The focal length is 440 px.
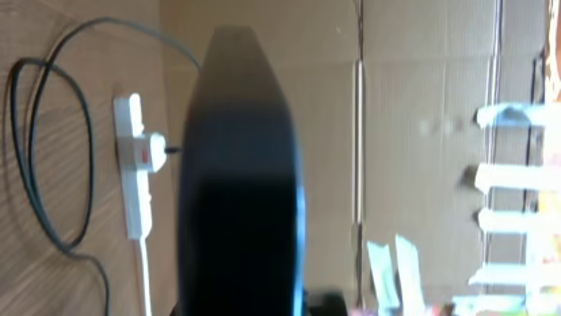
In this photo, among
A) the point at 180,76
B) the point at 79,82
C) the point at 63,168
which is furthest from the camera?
the point at 180,76

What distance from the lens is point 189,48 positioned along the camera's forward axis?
96.3cm

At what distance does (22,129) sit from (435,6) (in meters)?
0.92

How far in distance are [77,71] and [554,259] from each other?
1180mm

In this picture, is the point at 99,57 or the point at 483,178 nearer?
the point at 99,57

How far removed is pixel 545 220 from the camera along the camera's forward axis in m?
1.13

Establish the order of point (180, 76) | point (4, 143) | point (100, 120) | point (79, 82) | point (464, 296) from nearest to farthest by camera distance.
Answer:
point (4, 143), point (79, 82), point (100, 120), point (180, 76), point (464, 296)

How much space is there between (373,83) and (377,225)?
0.34 m

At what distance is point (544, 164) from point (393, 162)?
1.169 feet

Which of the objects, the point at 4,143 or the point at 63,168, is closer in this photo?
the point at 4,143

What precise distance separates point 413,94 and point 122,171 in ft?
2.30

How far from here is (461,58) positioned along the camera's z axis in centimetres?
102.5

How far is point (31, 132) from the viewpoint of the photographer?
0.33 meters

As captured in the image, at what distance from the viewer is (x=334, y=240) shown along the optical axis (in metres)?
1.09

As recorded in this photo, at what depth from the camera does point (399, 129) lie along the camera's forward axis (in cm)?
104.6

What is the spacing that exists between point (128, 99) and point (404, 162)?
695mm

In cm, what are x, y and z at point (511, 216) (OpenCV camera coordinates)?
(55.1, 13.9, 111.5)

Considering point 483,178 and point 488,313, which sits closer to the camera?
point 483,178

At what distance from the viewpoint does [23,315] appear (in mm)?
321

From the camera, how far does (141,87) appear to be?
740 mm

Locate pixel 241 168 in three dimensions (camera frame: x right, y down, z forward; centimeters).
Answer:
(-0.5, 0.1, 5.7)

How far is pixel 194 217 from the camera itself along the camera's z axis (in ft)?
0.18

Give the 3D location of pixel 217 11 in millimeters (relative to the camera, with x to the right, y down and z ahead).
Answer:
(-140, -323, 956)
